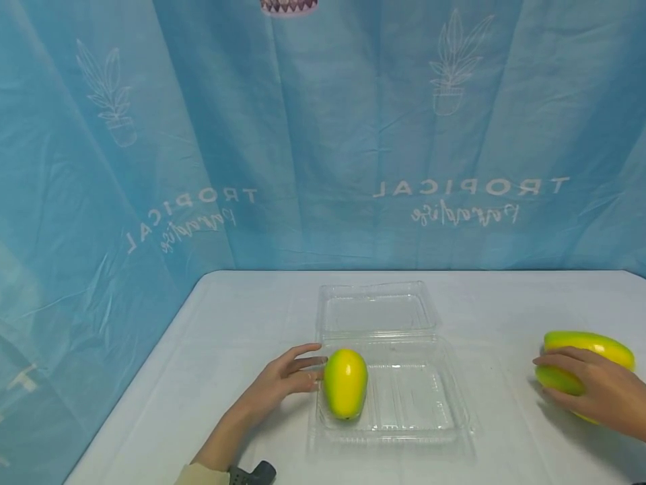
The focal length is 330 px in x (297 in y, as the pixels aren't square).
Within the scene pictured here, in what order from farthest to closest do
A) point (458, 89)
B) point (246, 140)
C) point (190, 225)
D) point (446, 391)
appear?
1. point (190, 225)
2. point (246, 140)
3. point (458, 89)
4. point (446, 391)

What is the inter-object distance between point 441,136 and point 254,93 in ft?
1.182

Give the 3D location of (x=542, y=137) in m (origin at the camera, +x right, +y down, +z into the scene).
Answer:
(0.394, -0.211, 0.594)

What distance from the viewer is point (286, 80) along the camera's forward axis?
1.875 ft

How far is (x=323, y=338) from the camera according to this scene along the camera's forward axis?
63.2 centimetres

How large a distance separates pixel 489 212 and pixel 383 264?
0.903 ft

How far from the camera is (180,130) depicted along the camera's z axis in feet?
2.064

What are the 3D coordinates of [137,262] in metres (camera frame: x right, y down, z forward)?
(-0.339, 0.041, 0.589)

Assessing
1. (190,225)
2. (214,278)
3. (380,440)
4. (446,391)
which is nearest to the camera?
(380,440)

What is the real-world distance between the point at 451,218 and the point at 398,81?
0.334 m

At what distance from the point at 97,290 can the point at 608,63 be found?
0.883 meters

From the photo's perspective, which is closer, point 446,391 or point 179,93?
point 446,391

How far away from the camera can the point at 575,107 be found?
56.4 cm

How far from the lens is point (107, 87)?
51.2 cm

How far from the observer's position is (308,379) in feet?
1.621

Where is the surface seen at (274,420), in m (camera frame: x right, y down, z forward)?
(-0.075, 0.305, 0.501)

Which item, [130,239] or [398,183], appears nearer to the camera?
[130,239]

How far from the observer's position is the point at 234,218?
76.2 cm

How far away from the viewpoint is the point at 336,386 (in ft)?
1.618

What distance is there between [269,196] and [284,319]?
0.971 feet

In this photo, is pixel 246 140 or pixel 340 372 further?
pixel 246 140

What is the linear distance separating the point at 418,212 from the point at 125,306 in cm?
61.0

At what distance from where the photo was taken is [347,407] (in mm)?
479
